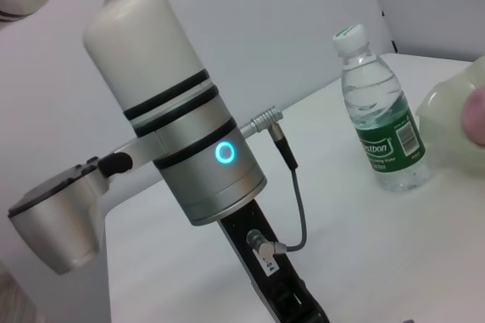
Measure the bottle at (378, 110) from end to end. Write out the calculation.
Real size ≈ 18.0 cm
Edges: (346, 29), (410, 188)
Apparent size = √((410 - 346)² + (188 - 29)²) = 171 px
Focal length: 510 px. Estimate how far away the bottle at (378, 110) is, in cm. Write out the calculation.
Depth = focal length · real size / apparent size = 510 · 18.0 / 171 = 53.7 cm
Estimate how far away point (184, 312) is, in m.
0.528
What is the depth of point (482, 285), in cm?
39.2
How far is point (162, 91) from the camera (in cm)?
32.2
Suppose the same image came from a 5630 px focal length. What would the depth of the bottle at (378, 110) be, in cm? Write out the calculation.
Depth = focal length · real size / apparent size = 5630 · 18.0 / 171 = 592.6 cm
